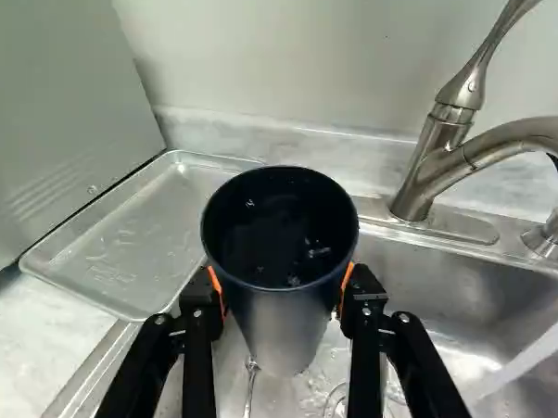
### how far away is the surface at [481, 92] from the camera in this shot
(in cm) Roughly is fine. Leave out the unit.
23

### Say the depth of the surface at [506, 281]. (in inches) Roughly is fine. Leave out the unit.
12

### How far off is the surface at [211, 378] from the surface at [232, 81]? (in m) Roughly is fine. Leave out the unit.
0.45

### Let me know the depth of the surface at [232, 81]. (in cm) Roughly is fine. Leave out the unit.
41

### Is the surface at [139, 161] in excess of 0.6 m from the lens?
no

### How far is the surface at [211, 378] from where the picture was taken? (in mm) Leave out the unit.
91

